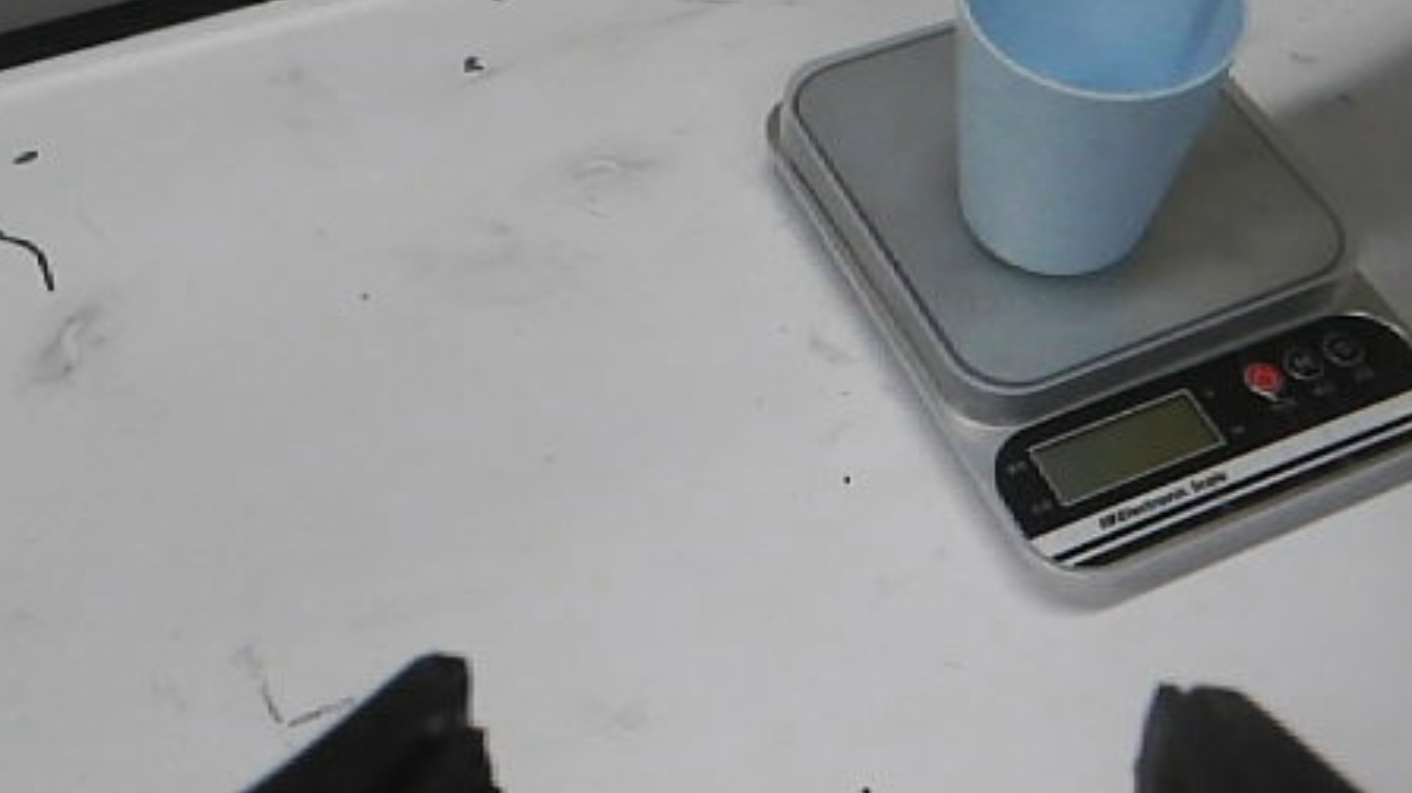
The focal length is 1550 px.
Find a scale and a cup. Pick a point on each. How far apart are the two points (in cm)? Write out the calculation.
Scale: pixel (1176, 405), depth ~ 44.9 cm
Cup: pixel (1100, 20), depth ~ 44.4 cm
Offset across the image ~ 11.2 cm
Depth offset = 44.9 - 44.4 = 0.5 cm
Distance = sqrt(offset across the image**2 + depth offset**2) = sqrt(11.2**2 + 0.5**2) = 11.2 cm
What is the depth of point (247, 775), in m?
0.39
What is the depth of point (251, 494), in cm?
44.1
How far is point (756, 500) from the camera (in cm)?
44.9
